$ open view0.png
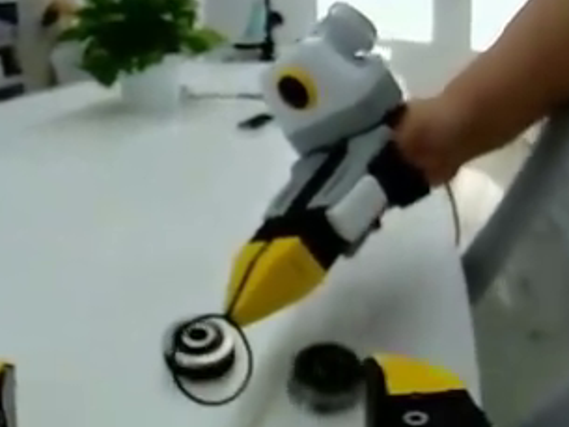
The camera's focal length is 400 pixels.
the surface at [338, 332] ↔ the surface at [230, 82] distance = 109.9 cm
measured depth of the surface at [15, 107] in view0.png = 87.6 cm
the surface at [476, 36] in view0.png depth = 440.8 cm
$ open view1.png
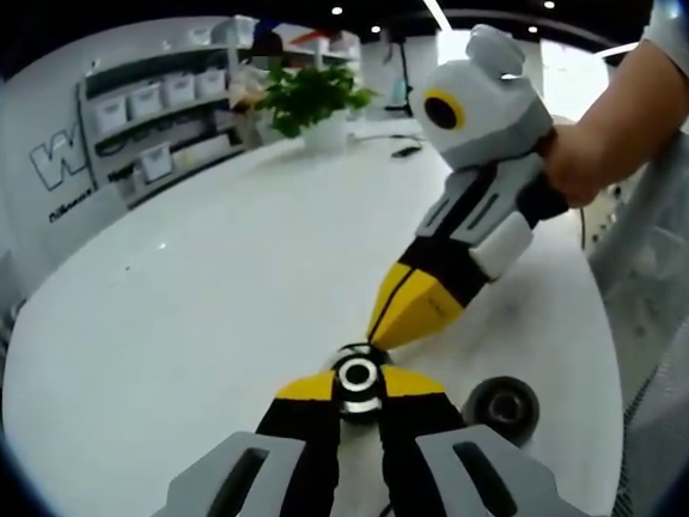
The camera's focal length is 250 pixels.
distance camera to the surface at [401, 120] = 146.1 cm
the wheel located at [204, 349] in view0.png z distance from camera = 21.5 cm
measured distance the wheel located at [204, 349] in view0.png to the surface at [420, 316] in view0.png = 16.4 cm
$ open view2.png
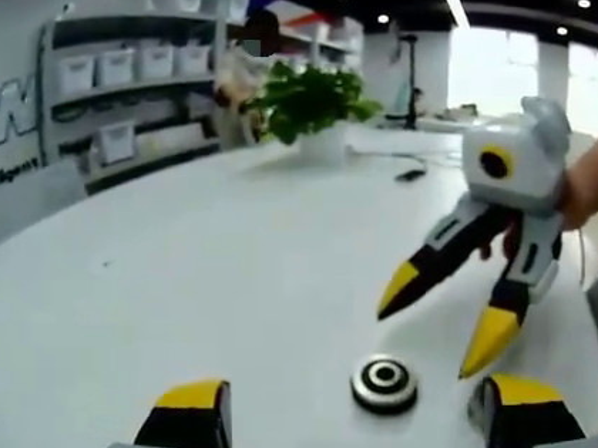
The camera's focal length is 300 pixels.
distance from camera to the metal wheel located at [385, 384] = 15.9 cm
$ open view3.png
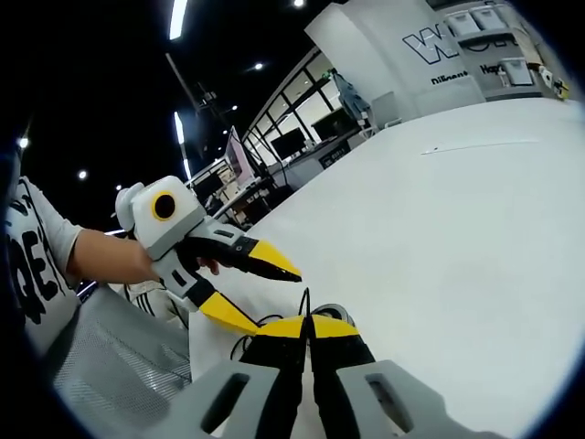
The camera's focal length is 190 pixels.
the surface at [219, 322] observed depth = 12.7 cm
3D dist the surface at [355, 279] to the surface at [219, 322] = 13.3 cm
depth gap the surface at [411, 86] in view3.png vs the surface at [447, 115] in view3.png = 93.2 cm
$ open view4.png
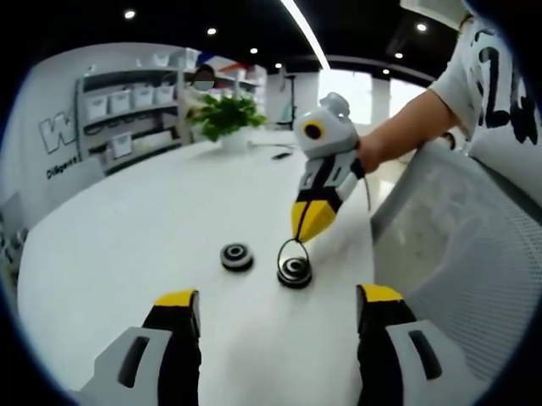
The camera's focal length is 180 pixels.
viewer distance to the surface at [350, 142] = 20.3 cm
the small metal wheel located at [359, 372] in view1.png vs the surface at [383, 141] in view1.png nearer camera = the small metal wheel located at [359, 372] in view1.png
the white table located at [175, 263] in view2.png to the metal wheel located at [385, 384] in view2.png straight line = 30.4 cm
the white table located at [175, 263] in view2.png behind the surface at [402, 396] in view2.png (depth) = 21.9 cm
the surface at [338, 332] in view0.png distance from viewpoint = 26.5 cm
